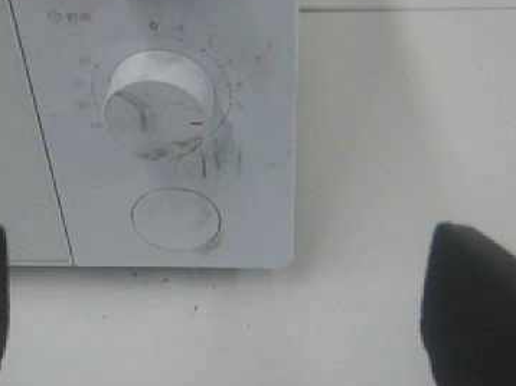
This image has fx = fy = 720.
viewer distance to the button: 29 cm
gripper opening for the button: 4 cm
